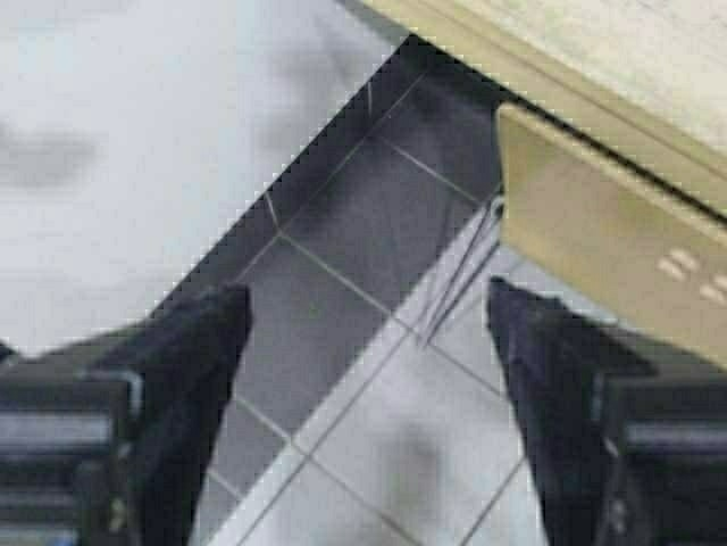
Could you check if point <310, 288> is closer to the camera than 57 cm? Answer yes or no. No.
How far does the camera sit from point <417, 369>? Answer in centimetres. About 121.2 cm.
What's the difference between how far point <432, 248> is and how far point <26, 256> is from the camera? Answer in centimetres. About 51.1 cm.
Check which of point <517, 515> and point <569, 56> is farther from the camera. Point <517, 515>.
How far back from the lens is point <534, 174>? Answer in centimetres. About 62.4 cm.
